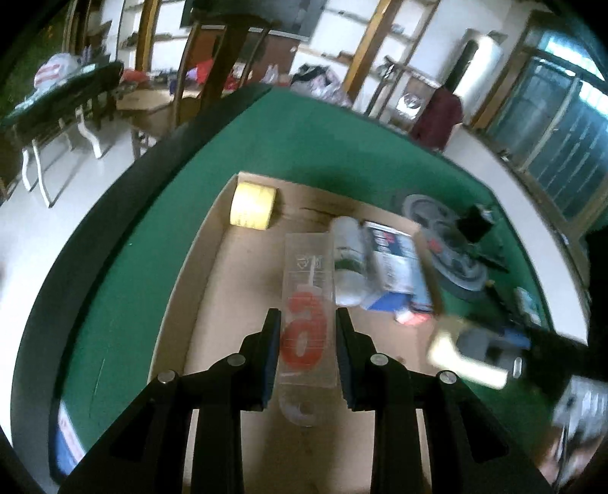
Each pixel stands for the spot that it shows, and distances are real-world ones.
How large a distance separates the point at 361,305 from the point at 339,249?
0.164ft

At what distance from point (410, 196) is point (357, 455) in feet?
1.138

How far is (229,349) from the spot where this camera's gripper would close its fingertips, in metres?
0.056

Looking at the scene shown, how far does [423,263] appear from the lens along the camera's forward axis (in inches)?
8.23

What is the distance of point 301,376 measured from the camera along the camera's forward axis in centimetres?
9.2

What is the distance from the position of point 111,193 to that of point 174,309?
0.164 meters

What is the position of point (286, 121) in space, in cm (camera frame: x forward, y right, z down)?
(36.8, -3.3, -24.8)

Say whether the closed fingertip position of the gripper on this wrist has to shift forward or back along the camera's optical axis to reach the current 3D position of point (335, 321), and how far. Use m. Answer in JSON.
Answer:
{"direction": "back", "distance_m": 0.025}

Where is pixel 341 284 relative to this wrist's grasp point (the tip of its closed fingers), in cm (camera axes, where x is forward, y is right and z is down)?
(3.6, 2.7, -1.6)

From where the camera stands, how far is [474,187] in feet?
1.766

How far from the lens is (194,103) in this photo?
2.594ft

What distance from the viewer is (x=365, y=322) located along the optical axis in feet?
0.596

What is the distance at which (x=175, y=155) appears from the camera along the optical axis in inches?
9.04

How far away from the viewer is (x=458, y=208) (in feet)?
1.269

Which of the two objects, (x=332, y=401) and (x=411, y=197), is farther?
(x=411, y=197)

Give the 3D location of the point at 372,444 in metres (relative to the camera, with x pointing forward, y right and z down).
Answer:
(0.123, 0.049, 0.133)

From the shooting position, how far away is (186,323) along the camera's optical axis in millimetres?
129

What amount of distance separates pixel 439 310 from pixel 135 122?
1233 millimetres

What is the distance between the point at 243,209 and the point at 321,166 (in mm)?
168

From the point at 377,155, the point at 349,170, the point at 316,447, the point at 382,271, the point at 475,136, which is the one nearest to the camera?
the point at 316,447

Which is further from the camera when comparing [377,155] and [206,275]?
[377,155]

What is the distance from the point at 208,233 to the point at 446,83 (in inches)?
80.79

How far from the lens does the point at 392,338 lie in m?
0.180

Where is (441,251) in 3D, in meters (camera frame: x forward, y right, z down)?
(0.279, 0.187, -0.010)

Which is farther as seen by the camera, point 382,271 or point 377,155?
point 377,155

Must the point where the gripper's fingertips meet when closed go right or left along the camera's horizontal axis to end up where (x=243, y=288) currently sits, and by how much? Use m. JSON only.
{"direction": "left", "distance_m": 0.045}

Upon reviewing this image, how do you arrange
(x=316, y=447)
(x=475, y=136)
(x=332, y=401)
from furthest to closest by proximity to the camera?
(x=475, y=136) → (x=332, y=401) → (x=316, y=447)
